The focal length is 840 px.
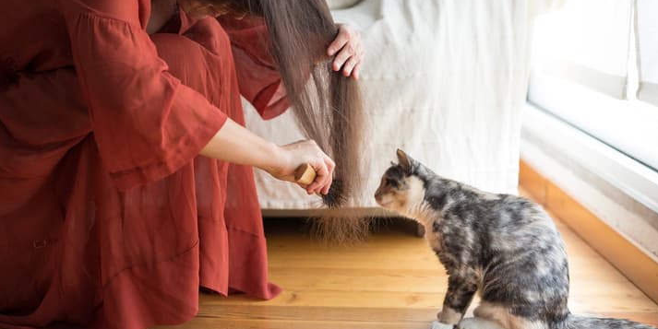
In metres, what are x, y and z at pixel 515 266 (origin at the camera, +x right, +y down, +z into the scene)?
(0.31, 0.17, 1.39)

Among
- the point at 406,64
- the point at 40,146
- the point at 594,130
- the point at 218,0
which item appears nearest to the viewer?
the point at 218,0

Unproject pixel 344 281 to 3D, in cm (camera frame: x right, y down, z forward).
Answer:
(3, 24, 172)

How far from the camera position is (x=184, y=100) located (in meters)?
1.11

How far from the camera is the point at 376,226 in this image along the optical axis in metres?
2.02

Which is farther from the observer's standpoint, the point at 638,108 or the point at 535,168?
the point at 535,168

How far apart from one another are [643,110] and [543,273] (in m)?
0.74

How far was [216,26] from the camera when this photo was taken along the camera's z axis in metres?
1.49

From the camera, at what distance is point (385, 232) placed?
79.6 inches

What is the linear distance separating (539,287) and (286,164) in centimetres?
49

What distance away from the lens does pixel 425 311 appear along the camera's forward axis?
1.57m

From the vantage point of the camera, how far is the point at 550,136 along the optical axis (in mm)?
2354

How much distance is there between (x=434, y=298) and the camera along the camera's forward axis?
163cm

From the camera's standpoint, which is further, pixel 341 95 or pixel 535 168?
pixel 535 168

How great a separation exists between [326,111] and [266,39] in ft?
0.60

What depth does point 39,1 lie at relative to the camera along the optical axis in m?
1.25

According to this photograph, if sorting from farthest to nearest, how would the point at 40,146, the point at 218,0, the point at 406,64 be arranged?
the point at 406,64, the point at 40,146, the point at 218,0

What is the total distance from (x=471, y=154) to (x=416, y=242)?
0.27 metres

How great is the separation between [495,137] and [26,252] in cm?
98

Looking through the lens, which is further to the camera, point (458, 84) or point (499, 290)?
point (458, 84)

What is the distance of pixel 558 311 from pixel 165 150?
72cm

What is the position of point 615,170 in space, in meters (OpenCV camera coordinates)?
(0.64, 0.01, 1.89)

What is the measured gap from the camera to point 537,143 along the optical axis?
96.9 inches
